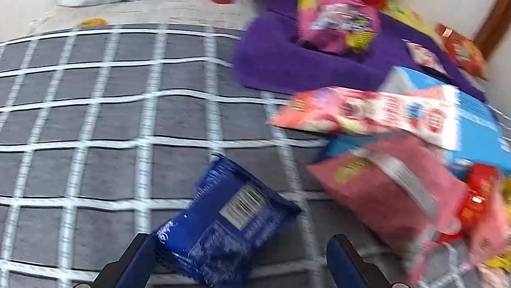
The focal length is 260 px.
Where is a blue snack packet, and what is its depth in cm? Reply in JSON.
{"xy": [210, 243], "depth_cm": 10.3}
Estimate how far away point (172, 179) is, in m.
0.14
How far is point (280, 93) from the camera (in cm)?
18.8
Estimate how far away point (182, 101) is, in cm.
16.5
